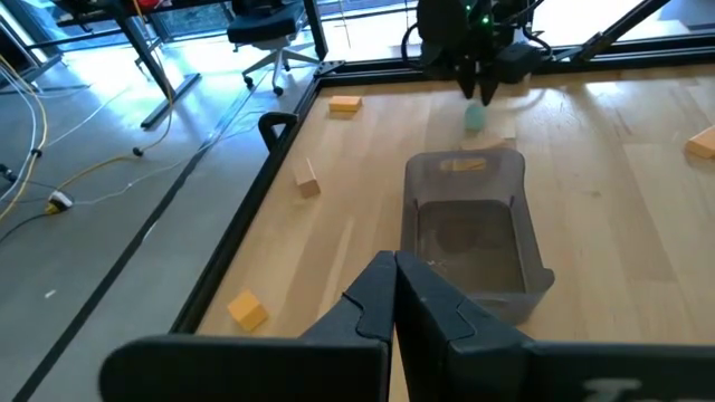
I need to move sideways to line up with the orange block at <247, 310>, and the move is 0.142 m to the left.
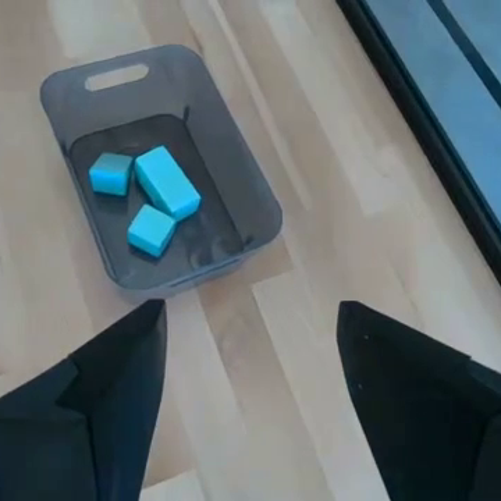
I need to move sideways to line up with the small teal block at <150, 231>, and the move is 0.056 m to the left.
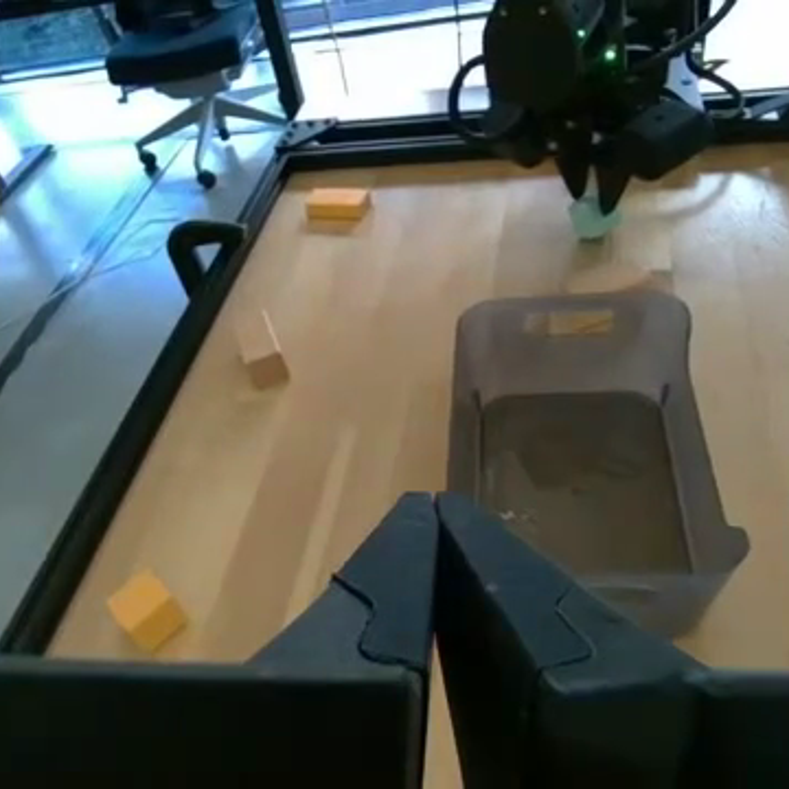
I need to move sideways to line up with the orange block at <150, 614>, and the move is 0.139 m to the left.
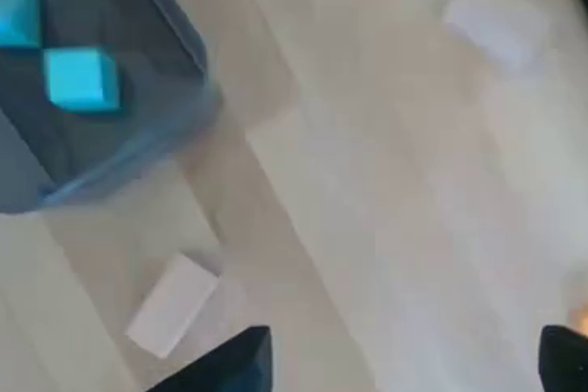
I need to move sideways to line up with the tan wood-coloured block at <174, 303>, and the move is 0.122 m to the left.
